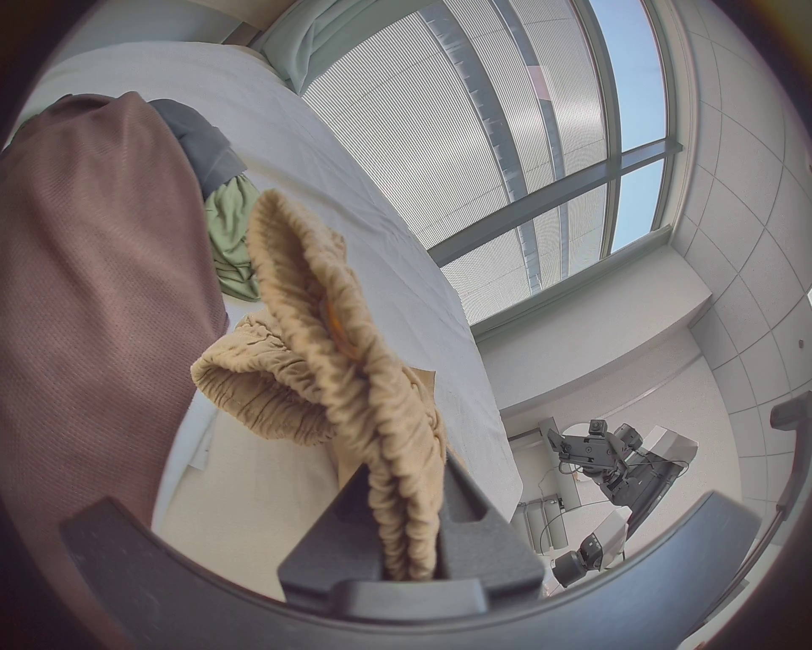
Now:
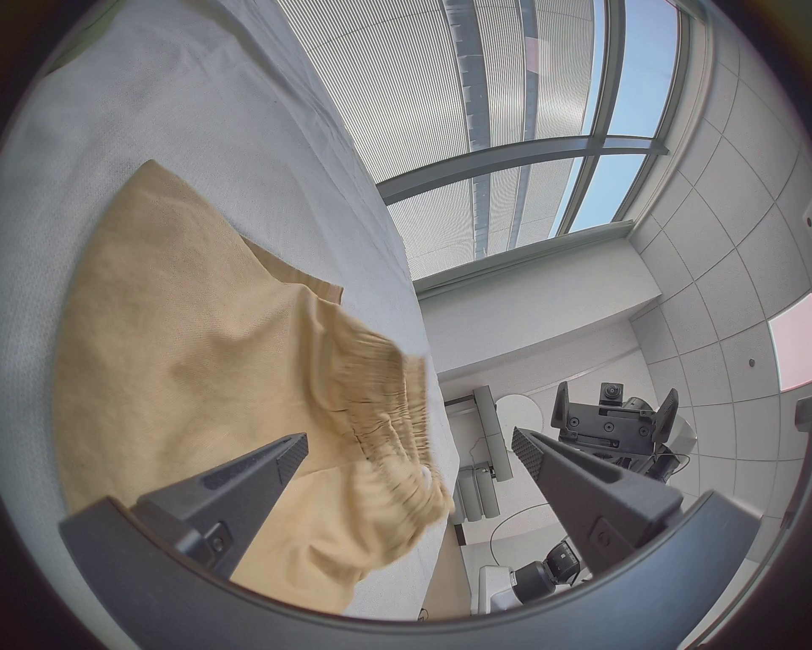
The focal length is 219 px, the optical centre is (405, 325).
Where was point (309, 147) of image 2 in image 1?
[394, 270]
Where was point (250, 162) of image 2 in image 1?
[382, 315]
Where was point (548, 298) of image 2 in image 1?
[603, 322]
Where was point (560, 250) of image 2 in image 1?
[607, 272]
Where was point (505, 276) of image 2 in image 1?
[558, 307]
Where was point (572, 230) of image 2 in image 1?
[615, 249]
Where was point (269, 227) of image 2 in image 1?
[399, 349]
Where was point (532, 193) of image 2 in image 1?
[569, 226]
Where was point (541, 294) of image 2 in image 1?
[595, 320]
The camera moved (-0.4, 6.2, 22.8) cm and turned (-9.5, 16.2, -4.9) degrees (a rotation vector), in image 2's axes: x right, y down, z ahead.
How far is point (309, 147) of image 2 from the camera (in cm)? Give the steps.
In image 1: (394, 270)
Lens distortion: too large to triangulate
Depth ≈ 30.0 cm
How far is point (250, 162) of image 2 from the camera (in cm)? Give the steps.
In image 1: (382, 315)
Lens distortion: too large to triangulate
Depth ≈ 15.3 cm
